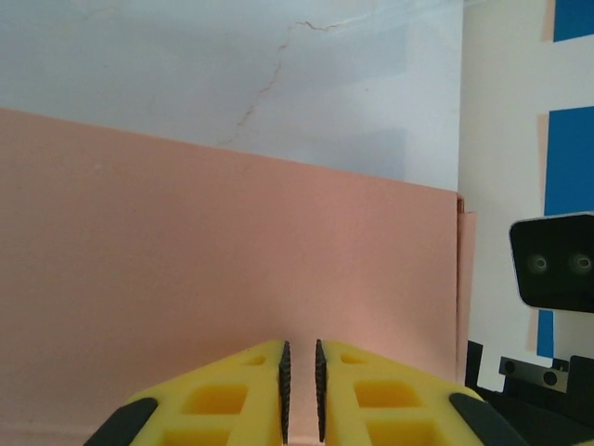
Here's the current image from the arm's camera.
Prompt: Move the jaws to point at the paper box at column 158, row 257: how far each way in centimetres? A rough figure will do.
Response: 4 to the left, 2 up

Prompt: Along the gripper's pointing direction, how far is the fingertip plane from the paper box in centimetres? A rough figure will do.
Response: 2

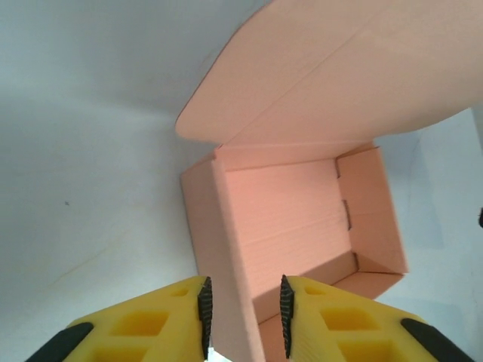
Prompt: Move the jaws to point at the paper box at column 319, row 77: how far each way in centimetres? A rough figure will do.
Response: 2 to the right, 6 up

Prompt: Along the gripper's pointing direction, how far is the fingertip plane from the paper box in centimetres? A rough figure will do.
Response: 4

